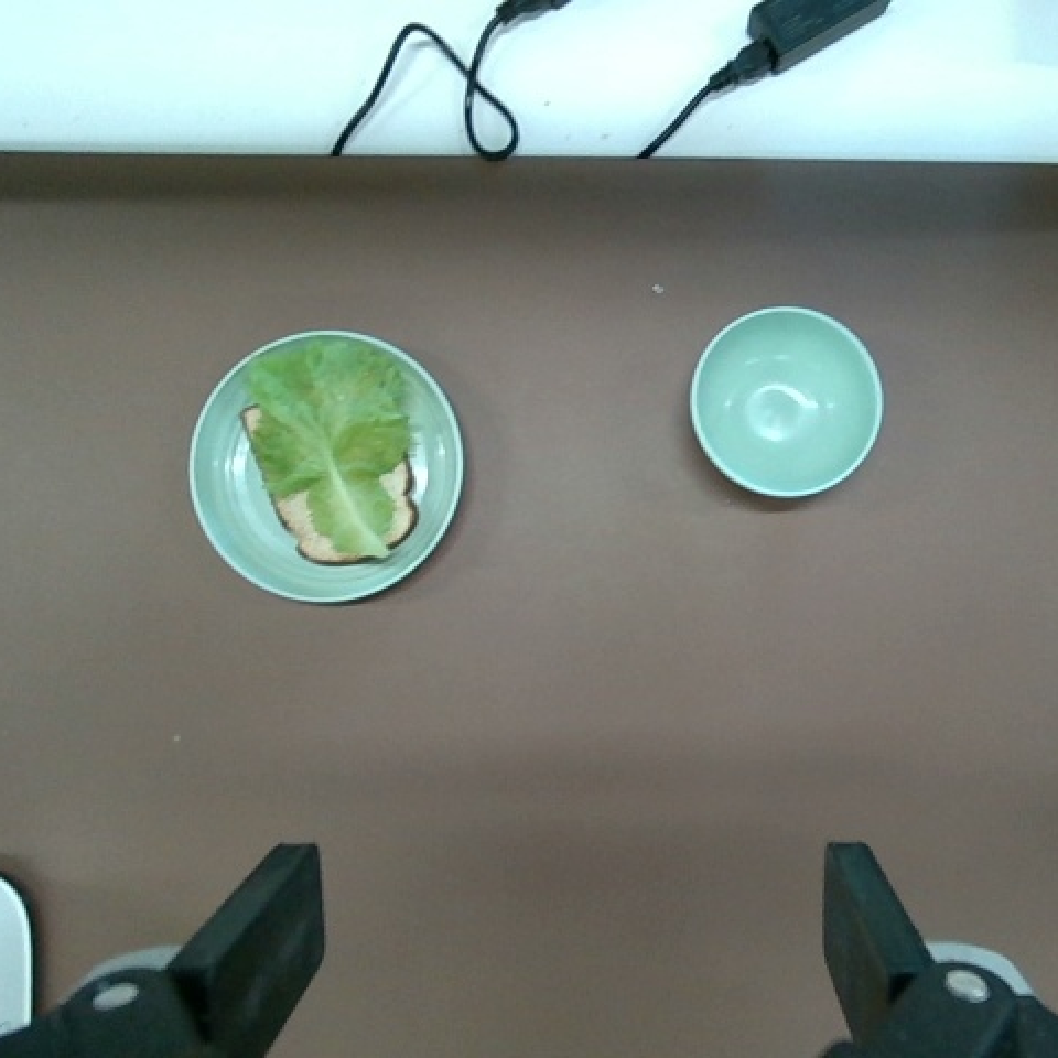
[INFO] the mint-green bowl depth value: 64.2 centimeters
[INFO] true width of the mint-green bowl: 13.9 centimeters
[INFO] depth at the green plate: 63.2 centimeters
